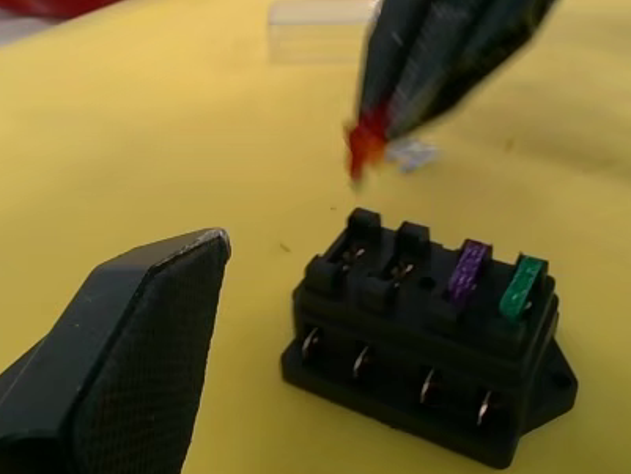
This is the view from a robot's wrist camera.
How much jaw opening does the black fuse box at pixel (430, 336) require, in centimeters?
5.0cm, roughly.
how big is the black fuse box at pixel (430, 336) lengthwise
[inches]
Approximately 3.0in.
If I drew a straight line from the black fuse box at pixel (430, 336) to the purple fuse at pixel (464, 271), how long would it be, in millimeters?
I'd say 18mm.
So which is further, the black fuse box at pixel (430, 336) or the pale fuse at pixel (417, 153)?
The pale fuse, I'd say.
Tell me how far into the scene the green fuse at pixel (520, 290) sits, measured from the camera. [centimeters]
Looks like 14.5cm.
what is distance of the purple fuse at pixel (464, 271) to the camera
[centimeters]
Its depth is about 15.2cm.
